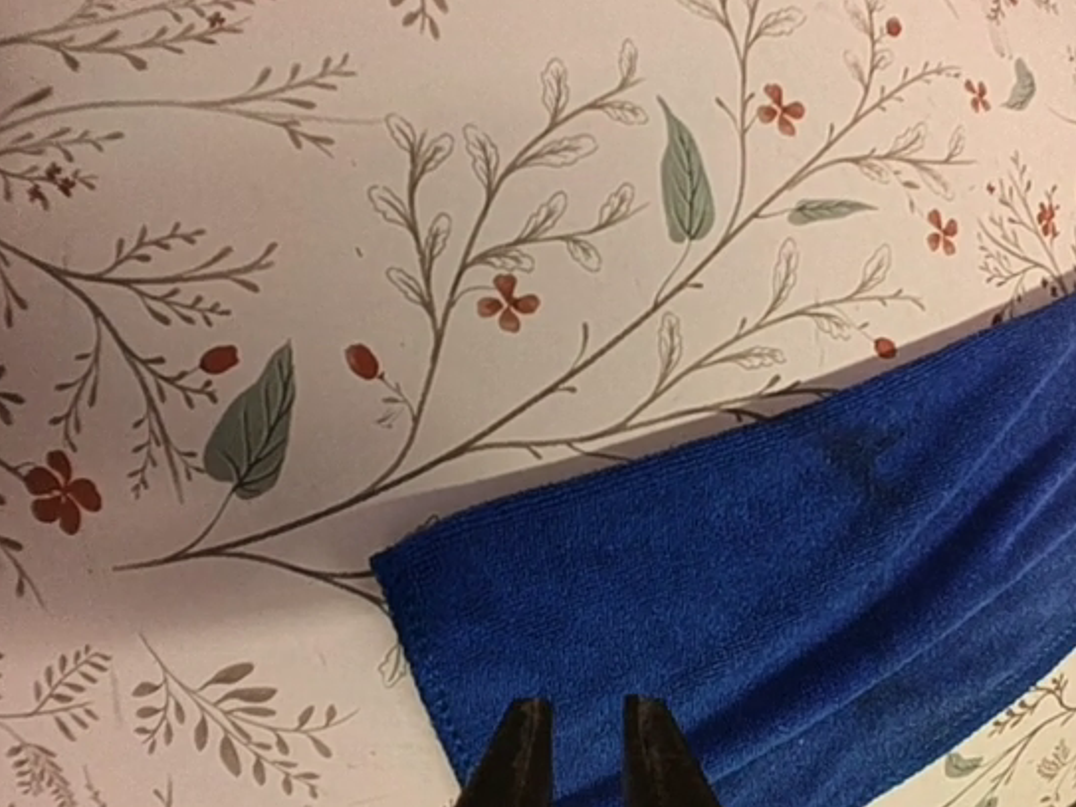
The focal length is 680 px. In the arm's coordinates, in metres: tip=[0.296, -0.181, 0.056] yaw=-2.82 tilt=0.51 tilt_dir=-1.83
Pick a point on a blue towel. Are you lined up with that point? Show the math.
Blue towel: pixel (841, 579)
Going straight down, the gripper lands at: (521, 612)
Offset right in the picture ≈ 0.083 m
Offset up in the picture ≈ -0.003 m
Picture right, in the arm's axes = (cos(yaw), sin(yaw)) = (cos(-2.82), sin(-2.82)) = (-0.949, -0.316)
Picture up, in the arm's axes = (-sin(yaw), cos(yaw)) = (0.316, -0.949)
Move = offset right × picture right + offset up × picture up = 0.083 × (-0.949, -0.316) + (-0.003) × (0.316, -0.949) = (-0.080, -0.023) m
Target = tip + move = (0.296, -0.181) + (-0.080, -0.023) = (0.216, -0.204) m
Distance to move = √((-0.080)² + (-0.023)²) = 0.083 m
Lined up (within 0.02 m)? 0.083 ≥ 0.02, so no
